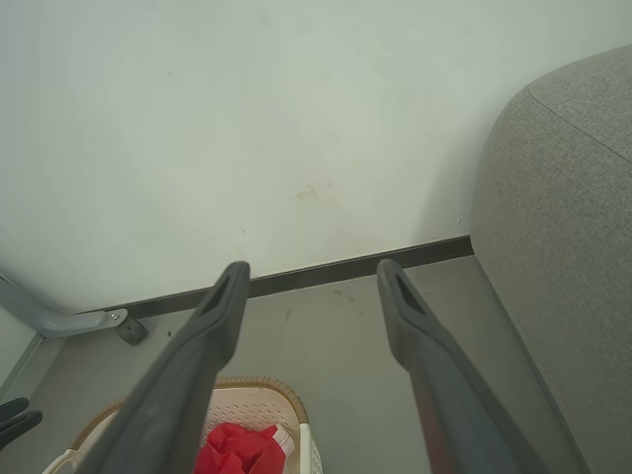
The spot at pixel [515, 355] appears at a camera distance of 44.0cm.
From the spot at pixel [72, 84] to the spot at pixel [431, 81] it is 46.6cm.
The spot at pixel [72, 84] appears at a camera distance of 43.8cm.
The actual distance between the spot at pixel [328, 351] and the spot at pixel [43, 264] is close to 60.1cm.
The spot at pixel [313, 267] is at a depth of 64.3cm.
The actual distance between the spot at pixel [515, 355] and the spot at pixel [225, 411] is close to 41.3cm.
